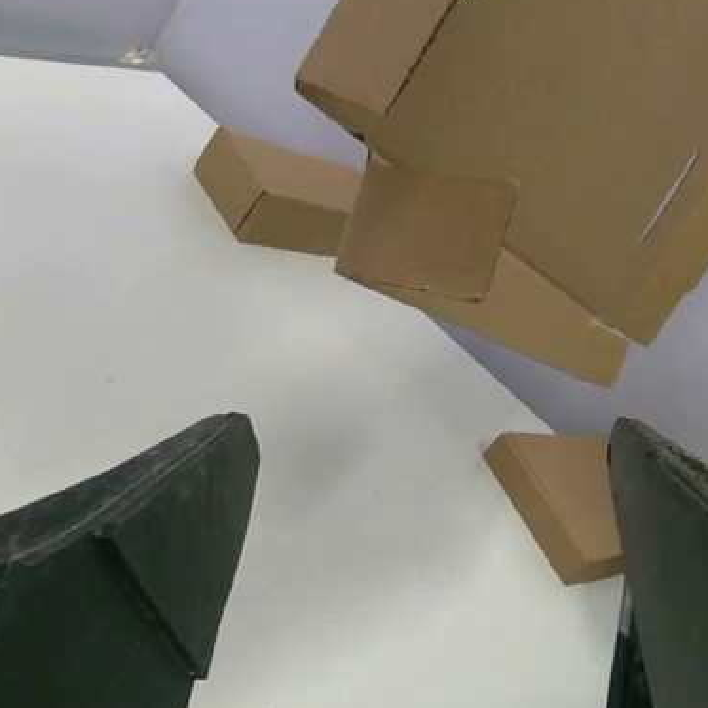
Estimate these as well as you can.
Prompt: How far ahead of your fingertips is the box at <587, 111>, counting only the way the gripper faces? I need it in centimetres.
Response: 17.0 centimetres from the fingertips.

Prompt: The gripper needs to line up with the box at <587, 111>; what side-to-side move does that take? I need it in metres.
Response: For the box at <587, 111>: 0.055 metres to the right.

